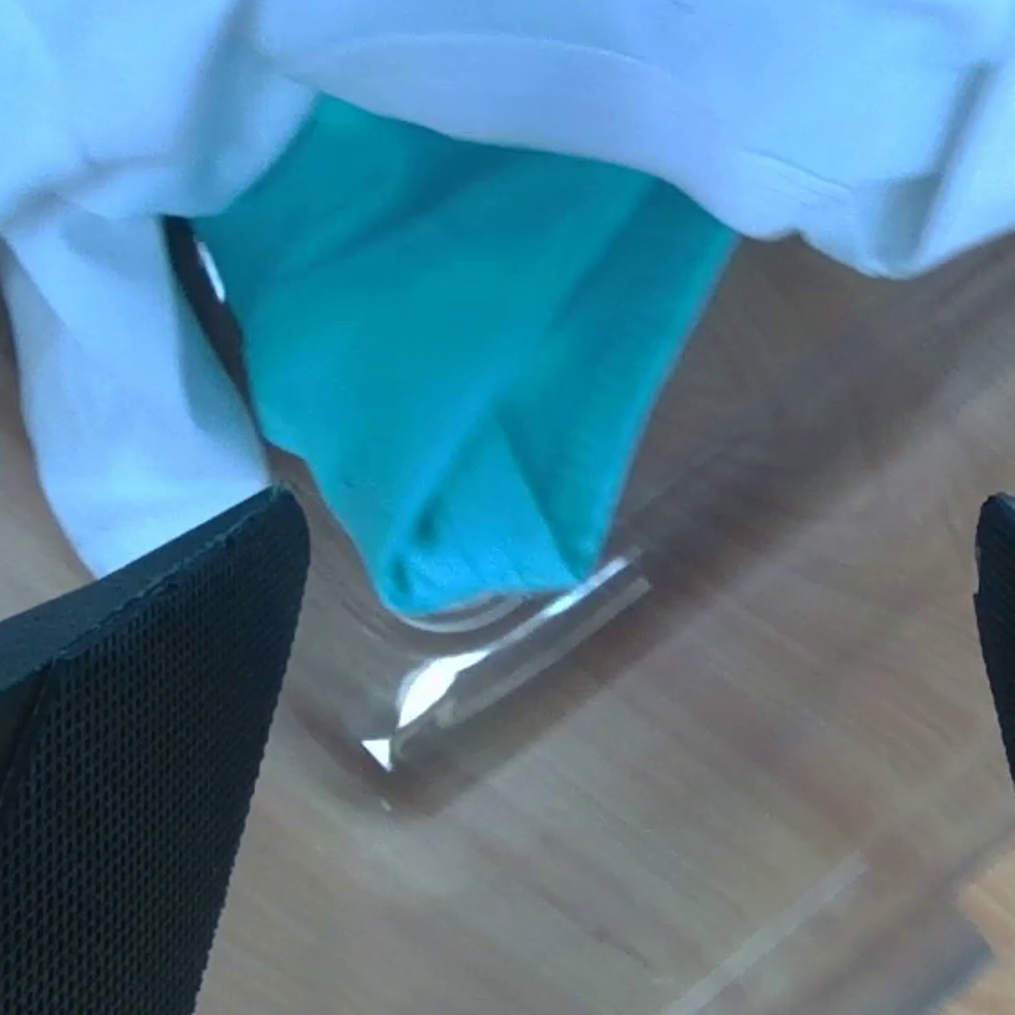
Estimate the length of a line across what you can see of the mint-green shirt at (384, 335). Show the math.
Physical size ≈ 8.7 cm
Edges: (214, 263), (636, 443)
Size in the image = √((636 - 214)² + (443 - 263)²) = 459 px
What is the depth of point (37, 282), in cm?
20.5
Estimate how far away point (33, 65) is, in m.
0.177
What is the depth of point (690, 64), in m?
0.192
